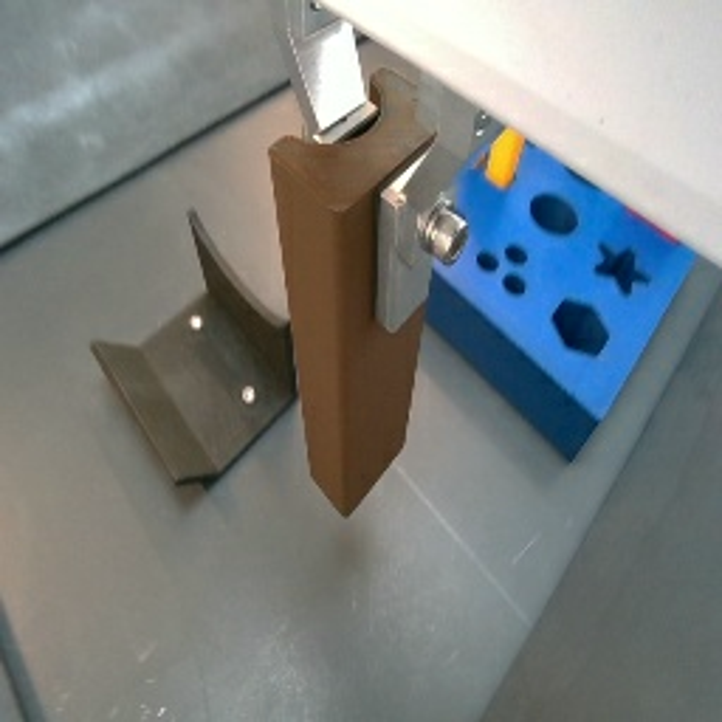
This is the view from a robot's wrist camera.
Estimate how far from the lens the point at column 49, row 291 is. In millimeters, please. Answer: 402 mm
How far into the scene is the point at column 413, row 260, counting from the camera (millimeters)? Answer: 129 mm
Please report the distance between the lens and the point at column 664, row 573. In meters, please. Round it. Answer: 0.26 m
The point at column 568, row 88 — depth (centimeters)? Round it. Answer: 6 cm
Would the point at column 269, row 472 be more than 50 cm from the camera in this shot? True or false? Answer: False
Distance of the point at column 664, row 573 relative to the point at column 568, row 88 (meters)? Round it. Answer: 0.28 m
